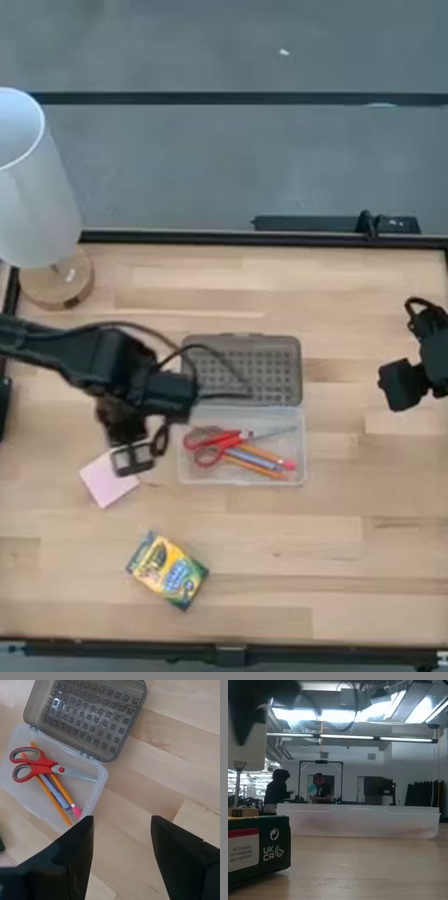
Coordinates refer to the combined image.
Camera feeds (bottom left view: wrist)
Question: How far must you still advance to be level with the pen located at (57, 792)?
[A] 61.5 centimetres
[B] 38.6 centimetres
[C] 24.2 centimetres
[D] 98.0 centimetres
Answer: [C]

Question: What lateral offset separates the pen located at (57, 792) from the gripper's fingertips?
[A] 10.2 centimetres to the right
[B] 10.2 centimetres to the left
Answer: [B]

